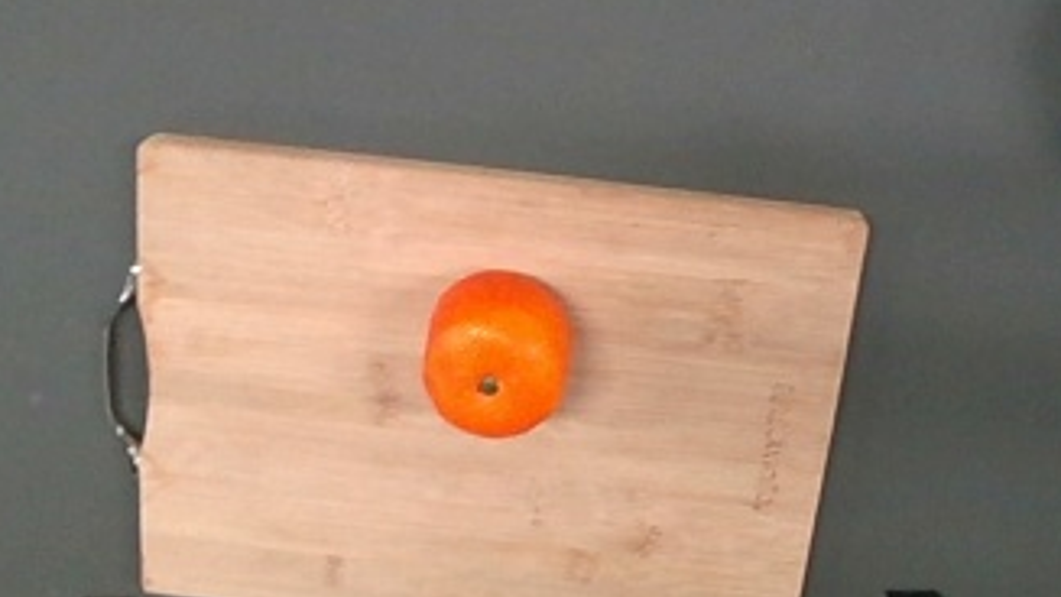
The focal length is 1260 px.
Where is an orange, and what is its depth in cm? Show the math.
Position in the image: (498, 358)
Edges: (485, 436), (511, 269)
Apparent size = sqrt((511 - 485)**2 + (436 - 269)**2) = 169 px
True size ~ 7.4 cm
Depth = focal length * true size / apparent size = 1260 * 7.4 / 169 = 55.2 cm
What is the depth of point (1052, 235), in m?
0.580
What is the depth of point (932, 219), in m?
0.579
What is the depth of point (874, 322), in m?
0.595
